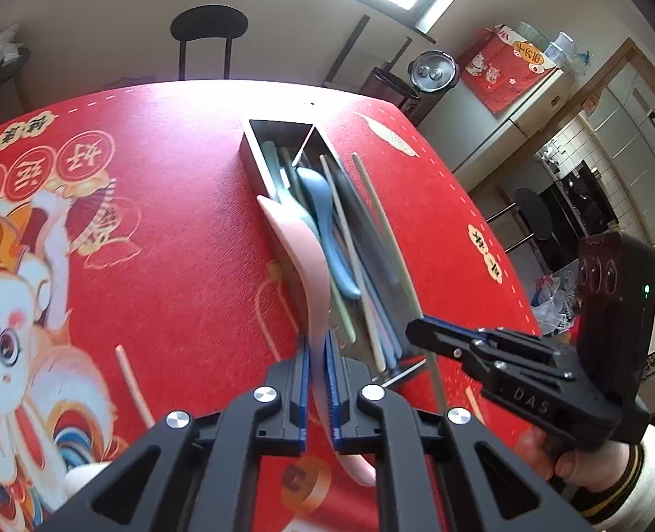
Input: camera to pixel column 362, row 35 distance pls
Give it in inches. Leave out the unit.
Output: 39.6
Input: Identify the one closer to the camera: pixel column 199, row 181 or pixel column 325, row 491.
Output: pixel column 325, row 491
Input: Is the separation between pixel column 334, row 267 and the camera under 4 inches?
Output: no
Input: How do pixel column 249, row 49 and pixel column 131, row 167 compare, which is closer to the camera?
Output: pixel column 131, row 167
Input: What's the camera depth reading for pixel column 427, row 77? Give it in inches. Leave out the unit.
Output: 45.3
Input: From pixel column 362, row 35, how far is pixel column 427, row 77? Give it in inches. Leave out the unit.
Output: 15.8
